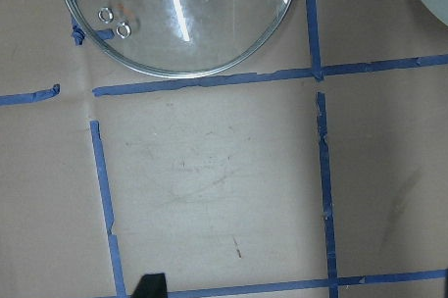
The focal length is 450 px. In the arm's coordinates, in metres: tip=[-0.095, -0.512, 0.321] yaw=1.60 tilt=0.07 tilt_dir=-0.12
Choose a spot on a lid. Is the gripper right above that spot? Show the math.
Lid: at (225, 11)
Where the gripper would land: (282, 120)
Error right in the image ≈ -0.057 m
Error up in the image ≈ 0.114 m
Image right, in the arm's axes = (cos(yaw), sin(yaw)) = (cos(1.60), sin(1.60)) = (-0.029, 1.000)
Image up, in the arm's axes = (-sin(yaw), cos(yaw)) = (-1.000, -0.029)
Move = error right × image right + error up × image up = -0.057 × (-0.029, 1.000) + 0.114 × (-1.000, -0.029) = (-0.112, -0.060) m
Target = tip + move = (-0.095, -0.512) + (-0.112, -0.060) = (-0.207, -0.572) m
Distance to move = √((-0.112)² + (-0.060)²) = 0.127 m
Lined up (within 0.02 m)? 0.127 ≥ 0.02, so no
